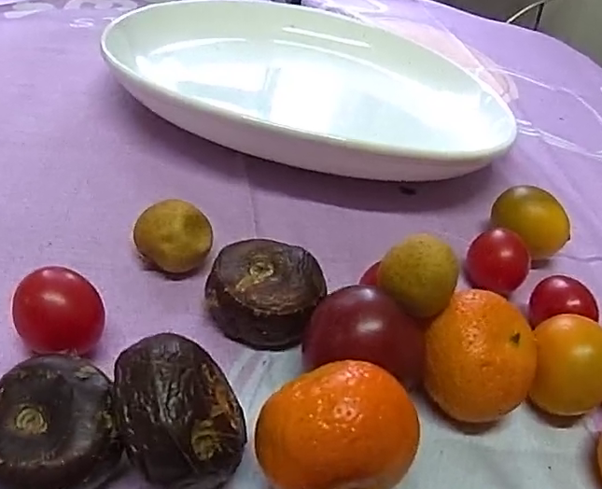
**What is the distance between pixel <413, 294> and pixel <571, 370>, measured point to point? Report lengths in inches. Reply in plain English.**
I get 2.7 inches.

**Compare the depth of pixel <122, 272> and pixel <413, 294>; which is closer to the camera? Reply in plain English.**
Pixel <413, 294>, by the look of it.

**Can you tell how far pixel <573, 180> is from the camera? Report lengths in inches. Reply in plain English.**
Roughly 14.7 inches.

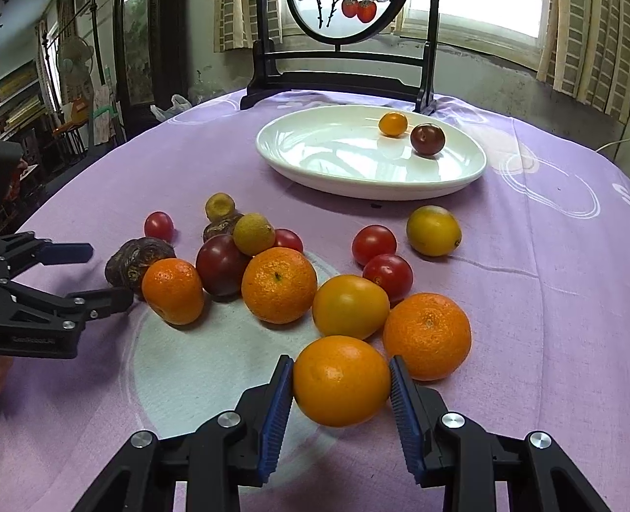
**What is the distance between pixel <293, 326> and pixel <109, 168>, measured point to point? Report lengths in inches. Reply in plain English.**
I get 16.8 inches.

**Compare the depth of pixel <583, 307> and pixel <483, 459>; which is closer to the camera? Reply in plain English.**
Pixel <483, 459>, by the look of it.

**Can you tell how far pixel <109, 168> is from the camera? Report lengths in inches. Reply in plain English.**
Roughly 15.3 inches.

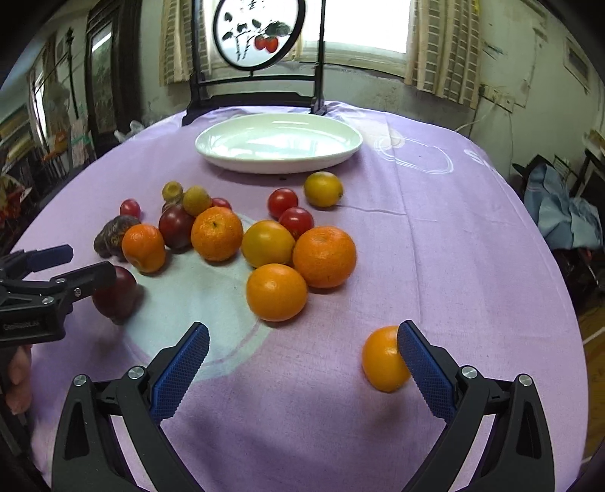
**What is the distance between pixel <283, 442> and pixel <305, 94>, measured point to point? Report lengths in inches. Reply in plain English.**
I get 49.2 inches.

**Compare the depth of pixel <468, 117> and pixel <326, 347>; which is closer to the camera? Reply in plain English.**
Pixel <326, 347>, by the look of it.

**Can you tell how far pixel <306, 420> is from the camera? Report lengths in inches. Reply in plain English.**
Roughly 4.3 inches.

